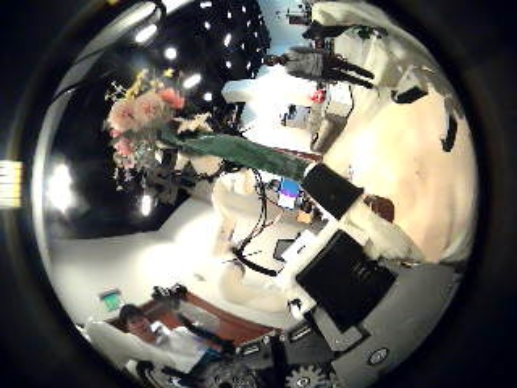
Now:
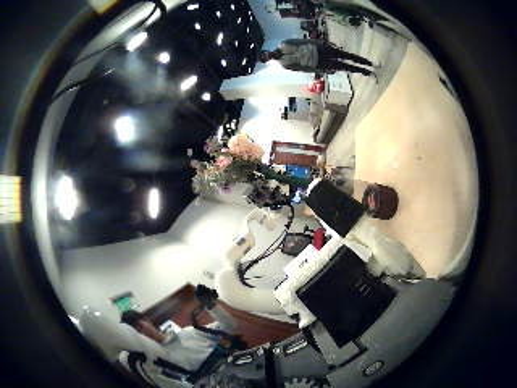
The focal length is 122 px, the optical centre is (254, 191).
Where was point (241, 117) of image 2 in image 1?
[241, 120]
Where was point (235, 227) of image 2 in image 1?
hidden
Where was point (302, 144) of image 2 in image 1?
[300, 152]
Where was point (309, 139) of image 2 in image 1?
[306, 148]
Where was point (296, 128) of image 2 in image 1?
[294, 136]
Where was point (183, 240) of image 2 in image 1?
[172, 238]
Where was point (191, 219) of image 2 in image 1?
[181, 218]
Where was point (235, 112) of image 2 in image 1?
[234, 115]
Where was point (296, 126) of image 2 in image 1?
[294, 134]
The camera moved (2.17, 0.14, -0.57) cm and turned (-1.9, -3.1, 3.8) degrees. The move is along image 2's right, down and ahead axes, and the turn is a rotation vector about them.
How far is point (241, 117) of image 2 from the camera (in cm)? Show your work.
In image 1: (241, 120)
Lens distortion: too large to triangulate
Depth ≈ 514.2 cm
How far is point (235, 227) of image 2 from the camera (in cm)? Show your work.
In image 1: hidden, so can't triangulate
Depth ≈ 265.0 cm
